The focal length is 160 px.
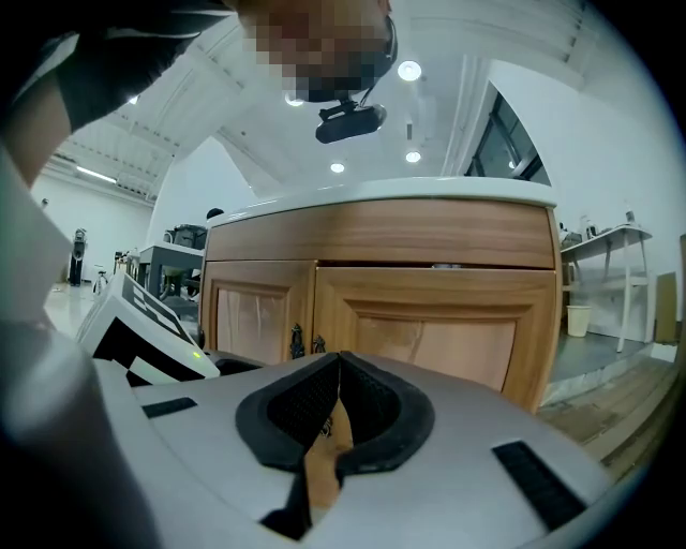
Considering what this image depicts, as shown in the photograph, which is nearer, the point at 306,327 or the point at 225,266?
the point at 306,327

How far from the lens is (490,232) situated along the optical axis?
13.0 cm

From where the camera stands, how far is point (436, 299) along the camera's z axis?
0.461 feet

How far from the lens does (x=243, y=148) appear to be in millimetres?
4924

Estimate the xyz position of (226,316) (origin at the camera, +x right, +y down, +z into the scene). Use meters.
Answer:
(-0.208, 0.090, 0.245)

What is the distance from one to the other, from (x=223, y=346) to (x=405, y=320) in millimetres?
322

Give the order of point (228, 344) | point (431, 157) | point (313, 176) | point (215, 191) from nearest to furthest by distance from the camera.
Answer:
point (228, 344)
point (215, 191)
point (431, 157)
point (313, 176)

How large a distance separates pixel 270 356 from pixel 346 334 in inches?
5.03

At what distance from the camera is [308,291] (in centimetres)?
18.6

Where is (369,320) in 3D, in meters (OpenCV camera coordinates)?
(0.028, 0.056, 0.163)

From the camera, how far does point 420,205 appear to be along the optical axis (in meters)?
0.157

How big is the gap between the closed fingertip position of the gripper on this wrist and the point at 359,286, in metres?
0.072

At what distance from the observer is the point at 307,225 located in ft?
0.659

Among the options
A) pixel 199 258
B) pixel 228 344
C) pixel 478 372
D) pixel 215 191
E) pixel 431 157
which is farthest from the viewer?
pixel 431 157

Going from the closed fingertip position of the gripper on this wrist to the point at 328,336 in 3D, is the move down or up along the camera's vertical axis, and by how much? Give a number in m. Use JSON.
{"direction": "down", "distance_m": 0.024}

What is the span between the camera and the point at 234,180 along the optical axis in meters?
3.392

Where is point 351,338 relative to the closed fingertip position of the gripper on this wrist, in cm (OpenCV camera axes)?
(1.6, 2.4, 5.8)

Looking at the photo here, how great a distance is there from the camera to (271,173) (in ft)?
21.227

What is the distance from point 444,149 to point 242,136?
286.10 inches

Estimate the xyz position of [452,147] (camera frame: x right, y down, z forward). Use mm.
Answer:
(3534, -3835, 3826)

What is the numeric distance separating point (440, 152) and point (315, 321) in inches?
272.23

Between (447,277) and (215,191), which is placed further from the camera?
(215,191)

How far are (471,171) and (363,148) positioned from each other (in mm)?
3863

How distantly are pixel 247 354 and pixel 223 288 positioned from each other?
0.404 ft

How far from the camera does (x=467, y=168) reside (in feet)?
14.028

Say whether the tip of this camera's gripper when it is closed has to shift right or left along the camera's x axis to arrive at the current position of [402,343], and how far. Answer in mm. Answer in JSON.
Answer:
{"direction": "right", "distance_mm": 68}

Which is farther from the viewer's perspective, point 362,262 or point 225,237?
point 225,237
